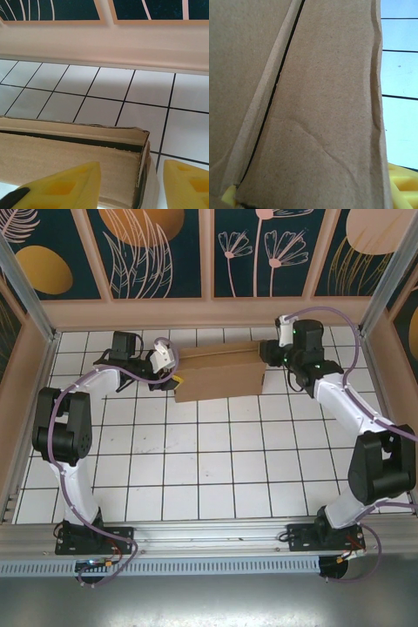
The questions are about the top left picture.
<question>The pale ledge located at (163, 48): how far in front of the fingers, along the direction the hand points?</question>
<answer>I'd say 35.0 cm.</answer>
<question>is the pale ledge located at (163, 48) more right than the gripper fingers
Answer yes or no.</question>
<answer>yes</answer>
